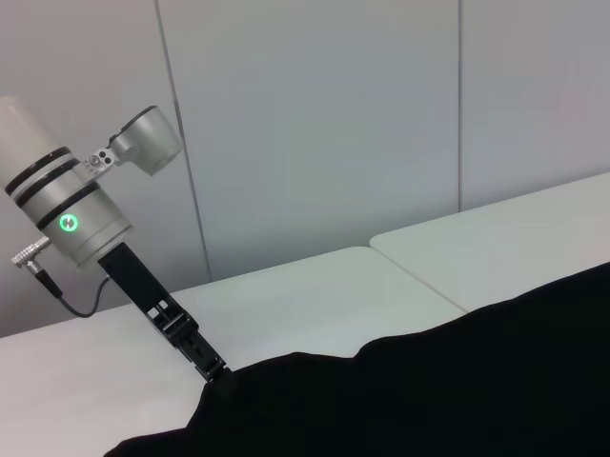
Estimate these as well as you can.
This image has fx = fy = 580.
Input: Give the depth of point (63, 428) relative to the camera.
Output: 49.8 centimeters
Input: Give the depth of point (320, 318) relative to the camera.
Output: 62.7 centimeters
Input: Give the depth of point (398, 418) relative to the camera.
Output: 45.9 centimeters
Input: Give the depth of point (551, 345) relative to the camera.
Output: 53.0 centimeters
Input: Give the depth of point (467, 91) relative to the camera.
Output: 82.0 centimeters
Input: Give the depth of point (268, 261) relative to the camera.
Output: 83.0 centimeters
